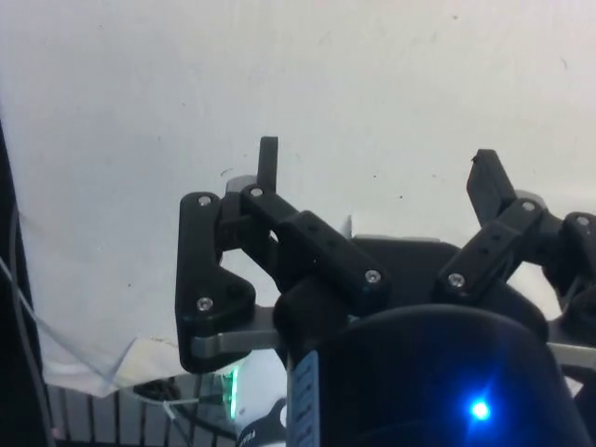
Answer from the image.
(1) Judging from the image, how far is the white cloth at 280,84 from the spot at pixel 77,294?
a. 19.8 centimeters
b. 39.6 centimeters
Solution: b
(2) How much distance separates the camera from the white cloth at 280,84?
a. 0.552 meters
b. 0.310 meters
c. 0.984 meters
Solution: a
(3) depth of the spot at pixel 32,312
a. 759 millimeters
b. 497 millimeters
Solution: a
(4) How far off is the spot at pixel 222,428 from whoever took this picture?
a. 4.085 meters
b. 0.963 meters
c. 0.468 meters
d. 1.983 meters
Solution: b
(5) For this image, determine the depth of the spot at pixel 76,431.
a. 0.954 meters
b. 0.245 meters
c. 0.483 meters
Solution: a
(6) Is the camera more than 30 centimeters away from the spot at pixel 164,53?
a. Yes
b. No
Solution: a
